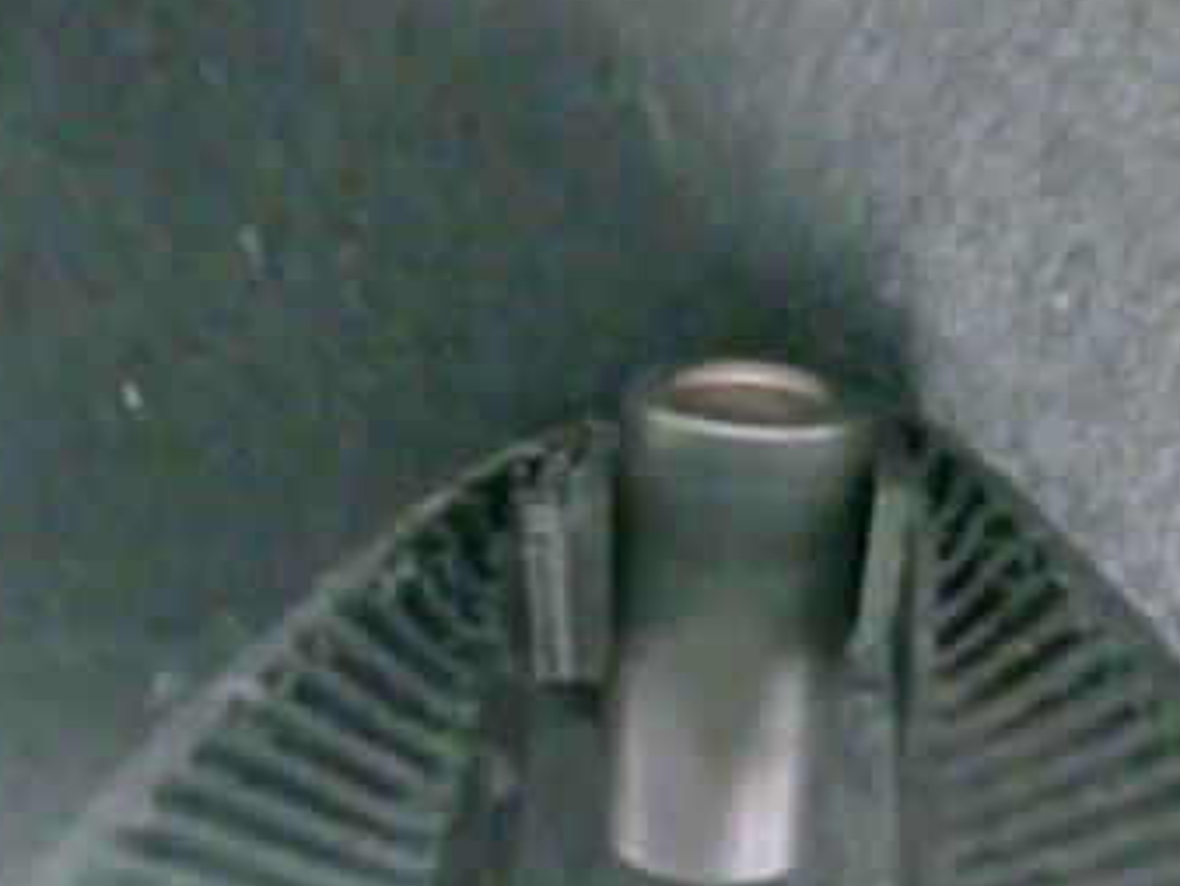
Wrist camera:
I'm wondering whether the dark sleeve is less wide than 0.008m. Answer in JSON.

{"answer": false}

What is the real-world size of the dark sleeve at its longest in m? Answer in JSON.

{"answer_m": 0.042}

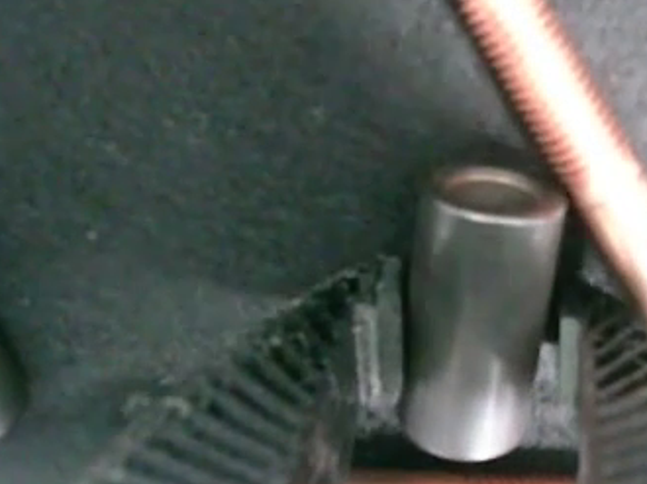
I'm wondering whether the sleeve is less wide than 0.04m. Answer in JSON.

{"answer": true}

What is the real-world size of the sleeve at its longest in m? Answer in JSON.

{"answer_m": 0.043}

